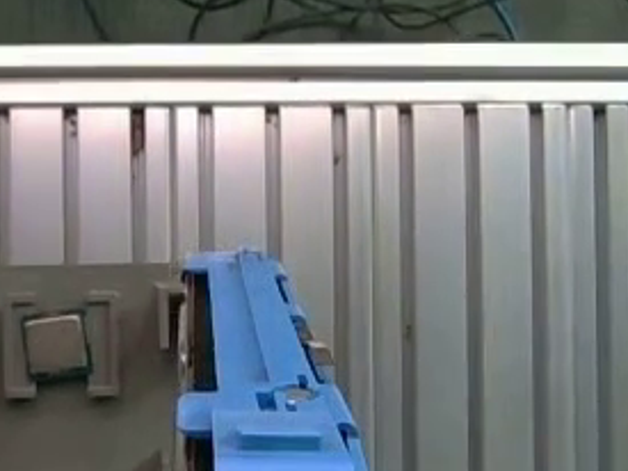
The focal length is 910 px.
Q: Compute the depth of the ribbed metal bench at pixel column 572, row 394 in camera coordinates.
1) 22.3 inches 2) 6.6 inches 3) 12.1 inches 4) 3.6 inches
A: 1
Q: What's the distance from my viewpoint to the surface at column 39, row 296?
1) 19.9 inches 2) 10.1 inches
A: 1
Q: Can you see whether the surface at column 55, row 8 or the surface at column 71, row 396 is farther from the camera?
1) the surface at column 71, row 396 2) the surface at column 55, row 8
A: 2
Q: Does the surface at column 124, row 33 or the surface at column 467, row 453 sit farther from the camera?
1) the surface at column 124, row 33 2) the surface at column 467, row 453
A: 1
